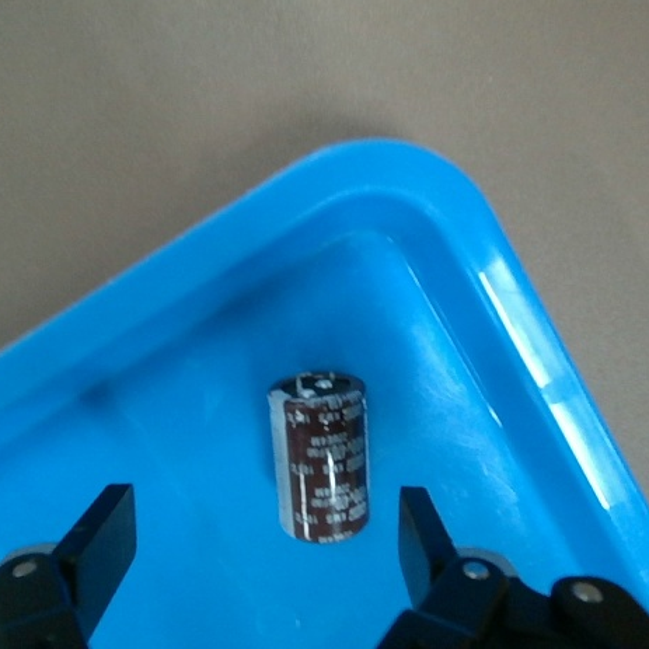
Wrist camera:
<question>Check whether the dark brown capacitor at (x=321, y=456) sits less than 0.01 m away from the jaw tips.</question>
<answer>No</answer>
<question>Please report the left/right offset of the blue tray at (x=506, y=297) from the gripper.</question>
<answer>6.5 cm to the right</answer>
